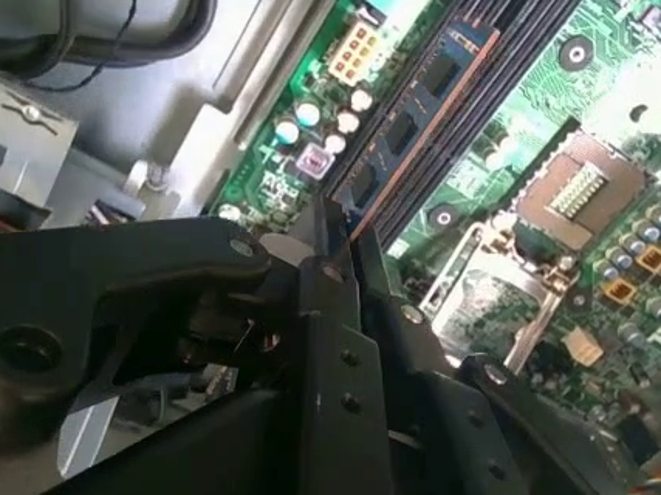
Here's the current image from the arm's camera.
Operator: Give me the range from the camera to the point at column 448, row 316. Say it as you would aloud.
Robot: Twenty-five centimetres
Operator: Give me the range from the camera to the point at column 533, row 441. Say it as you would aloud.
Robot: Ten centimetres
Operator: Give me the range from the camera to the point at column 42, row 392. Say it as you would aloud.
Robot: Six centimetres
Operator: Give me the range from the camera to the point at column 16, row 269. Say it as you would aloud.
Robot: Eight centimetres
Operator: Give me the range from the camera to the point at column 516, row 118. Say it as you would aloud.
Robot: Twenty-three centimetres
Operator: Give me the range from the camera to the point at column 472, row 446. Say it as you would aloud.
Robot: Eight centimetres
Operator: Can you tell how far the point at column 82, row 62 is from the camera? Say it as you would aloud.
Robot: Twenty-one centimetres
